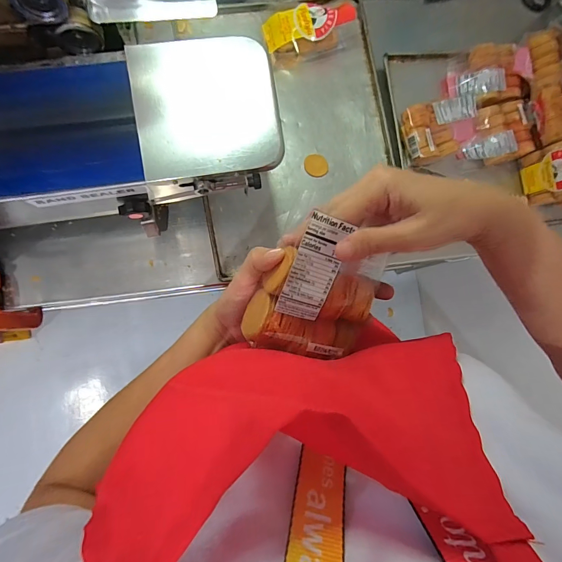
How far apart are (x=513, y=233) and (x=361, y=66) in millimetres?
470

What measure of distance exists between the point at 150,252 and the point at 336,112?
1.257ft

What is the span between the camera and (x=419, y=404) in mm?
204

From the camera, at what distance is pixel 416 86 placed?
1.891ft

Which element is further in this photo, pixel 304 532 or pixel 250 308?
pixel 250 308

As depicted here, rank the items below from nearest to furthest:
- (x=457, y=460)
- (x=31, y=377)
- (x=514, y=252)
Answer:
1. (x=457, y=460)
2. (x=514, y=252)
3. (x=31, y=377)

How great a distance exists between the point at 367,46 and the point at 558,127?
0.326 metres

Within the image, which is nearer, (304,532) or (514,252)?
(304,532)

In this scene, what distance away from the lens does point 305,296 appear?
0.260 m

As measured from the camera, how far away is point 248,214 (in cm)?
54.4

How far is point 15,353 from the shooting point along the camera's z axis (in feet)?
4.015

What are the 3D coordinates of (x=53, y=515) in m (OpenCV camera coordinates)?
(-0.152, 0.158, 0.231)

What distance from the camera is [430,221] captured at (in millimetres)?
226

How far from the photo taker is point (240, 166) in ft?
1.274

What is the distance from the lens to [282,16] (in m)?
0.526

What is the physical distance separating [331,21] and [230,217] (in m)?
0.334

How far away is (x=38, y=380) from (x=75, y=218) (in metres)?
1.030

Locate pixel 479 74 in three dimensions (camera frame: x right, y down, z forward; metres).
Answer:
(0.329, -0.342, 0.569)

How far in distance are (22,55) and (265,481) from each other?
0.492 metres

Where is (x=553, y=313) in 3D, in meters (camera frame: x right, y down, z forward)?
(0.217, 0.026, 0.273)

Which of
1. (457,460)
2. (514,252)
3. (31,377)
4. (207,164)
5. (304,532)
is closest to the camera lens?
(304,532)

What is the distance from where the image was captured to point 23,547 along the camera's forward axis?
0.698ft

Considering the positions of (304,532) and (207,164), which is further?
(207,164)
